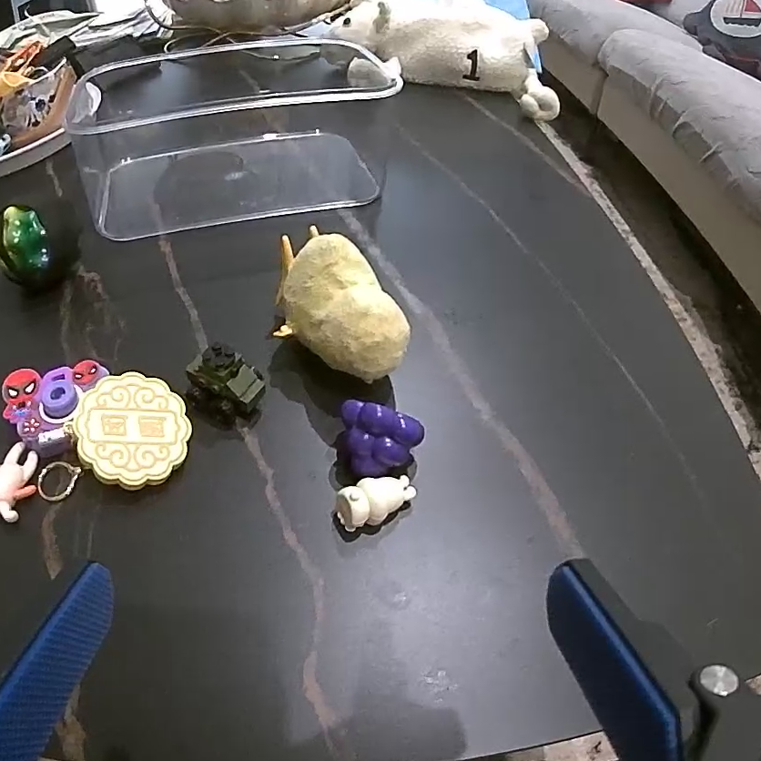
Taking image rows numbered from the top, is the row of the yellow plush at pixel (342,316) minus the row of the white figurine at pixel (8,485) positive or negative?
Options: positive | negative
negative

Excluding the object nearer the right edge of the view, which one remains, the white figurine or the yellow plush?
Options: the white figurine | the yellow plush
the white figurine

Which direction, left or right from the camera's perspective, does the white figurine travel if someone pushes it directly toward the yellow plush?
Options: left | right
right

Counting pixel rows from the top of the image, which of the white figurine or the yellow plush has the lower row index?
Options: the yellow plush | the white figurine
the yellow plush

